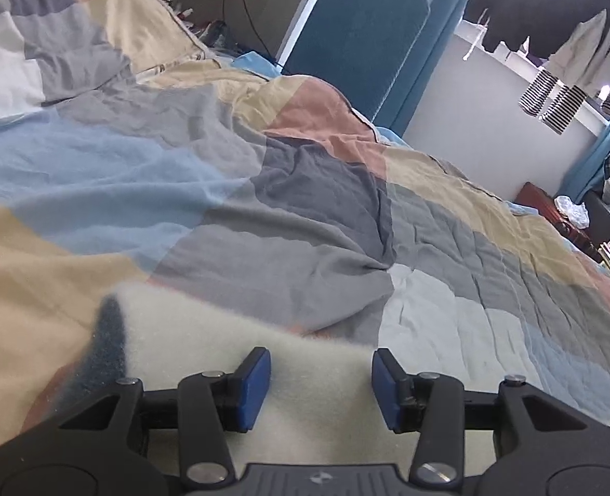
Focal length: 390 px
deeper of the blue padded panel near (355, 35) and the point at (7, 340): blue padded panel near (355, 35)
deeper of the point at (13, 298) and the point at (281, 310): point at (281, 310)
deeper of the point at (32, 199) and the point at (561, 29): point at (561, 29)
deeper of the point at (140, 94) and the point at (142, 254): point at (140, 94)
